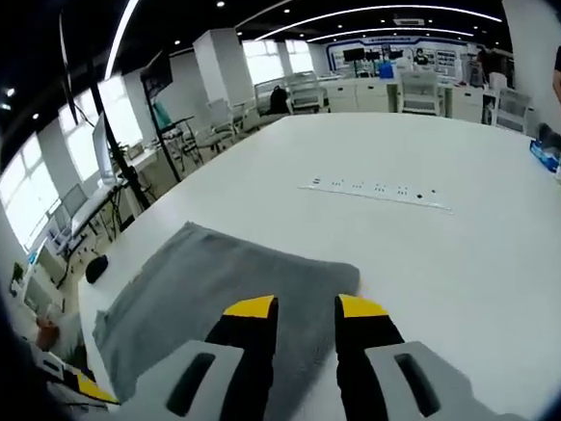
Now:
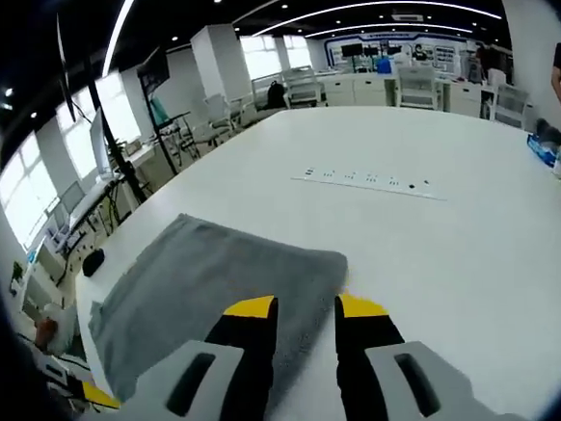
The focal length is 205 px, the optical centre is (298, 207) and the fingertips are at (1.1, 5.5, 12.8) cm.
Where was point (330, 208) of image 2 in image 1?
[338, 218]
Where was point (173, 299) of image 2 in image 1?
[180, 307]
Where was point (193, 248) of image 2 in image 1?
[200, 258]
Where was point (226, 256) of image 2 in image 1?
[235, 268]
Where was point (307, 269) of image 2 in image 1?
[319, 280]
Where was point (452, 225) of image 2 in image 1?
[459, 235]
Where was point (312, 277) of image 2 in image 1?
[324, 289]
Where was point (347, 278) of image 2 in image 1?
[360, 290]
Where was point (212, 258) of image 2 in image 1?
[221, 269]
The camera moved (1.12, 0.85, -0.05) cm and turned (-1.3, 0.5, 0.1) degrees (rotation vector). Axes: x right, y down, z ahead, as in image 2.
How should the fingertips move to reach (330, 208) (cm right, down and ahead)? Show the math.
Match in image 1: (338, 218)
Lens distortion: small
Corrected for the turn = (338, 218) rotated by (1.3, -0.5, -0.1) degrees = (336, 213)
Shift in x = 336 - 330 = 6 px, too small to triangulate
Depth: about 31.3 cm
Right of the camera = (x - centre x) * depth / focal length = (330 - 298) * 31.3 / 205 = 4.9 cm
Down from the camera = (y - centre y) * depth / focal length = (208 - 207) * 31.3 / 205 = 0.2 cm
Offset = (right, down, depth) - fingertips = (4.9, 0.2, 31.3) - (1.1, 5.5, 12.8) = (3.8, -5.3, 18.5) cm
Between the fingers? no
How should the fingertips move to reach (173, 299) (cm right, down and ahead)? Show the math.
Match in image 1: (180, 307)
Lens distortion: too large to triangulate
Depth: about 22.5 cm
Right of the camera: about -17.4 cm
Down from the camera: about 12.8 cm
Offset = (right, down, depth) - fingertips = (-17.4, 12.8, 22.5) - (1.1, 5.5, 12.8) = (-18.5, 7.3, 9.7) cm
Between the fingers? no
